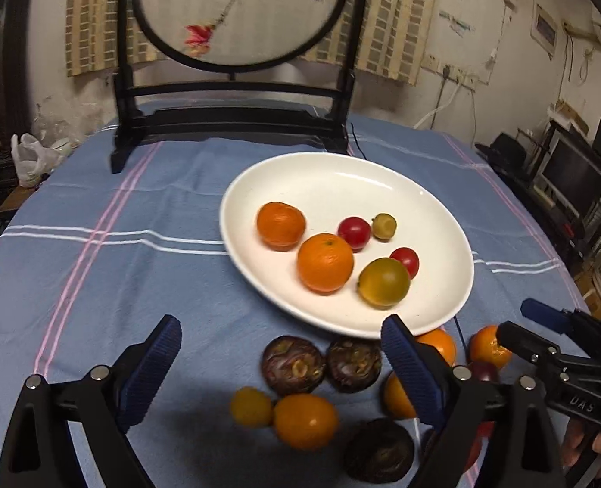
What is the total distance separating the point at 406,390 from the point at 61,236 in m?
0.324

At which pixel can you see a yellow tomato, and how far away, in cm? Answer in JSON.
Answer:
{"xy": [251, 406], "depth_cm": 12.7}

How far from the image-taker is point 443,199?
382 millimetres

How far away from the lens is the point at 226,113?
0.357 metres

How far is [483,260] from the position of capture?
0.893 ft

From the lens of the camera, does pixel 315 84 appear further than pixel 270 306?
Yes

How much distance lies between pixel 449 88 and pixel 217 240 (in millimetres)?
1267

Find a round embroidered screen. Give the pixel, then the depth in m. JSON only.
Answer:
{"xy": [237, 106], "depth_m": 0.356}

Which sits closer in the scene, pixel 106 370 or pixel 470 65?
pixel 106 370

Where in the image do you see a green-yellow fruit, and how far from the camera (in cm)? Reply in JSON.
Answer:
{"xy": [384, 281], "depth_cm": 19.3}

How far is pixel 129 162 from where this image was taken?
1.032ft

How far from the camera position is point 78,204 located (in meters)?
0.236

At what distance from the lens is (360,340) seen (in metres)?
0.173

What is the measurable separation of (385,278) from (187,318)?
0.499 feet

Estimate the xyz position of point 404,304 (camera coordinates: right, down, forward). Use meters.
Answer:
(0.091, 0.052, 0.213)

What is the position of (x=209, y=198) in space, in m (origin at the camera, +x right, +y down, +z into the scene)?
(-0.103, -0.052, 0.284)

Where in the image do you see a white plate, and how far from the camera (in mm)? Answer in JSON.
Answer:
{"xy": [434, 307], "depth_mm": 202}

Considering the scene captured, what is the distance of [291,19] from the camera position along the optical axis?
271mm

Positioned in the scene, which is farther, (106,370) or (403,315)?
(403,315)

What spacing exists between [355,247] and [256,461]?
19.3cm

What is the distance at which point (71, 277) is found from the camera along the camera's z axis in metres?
0.172
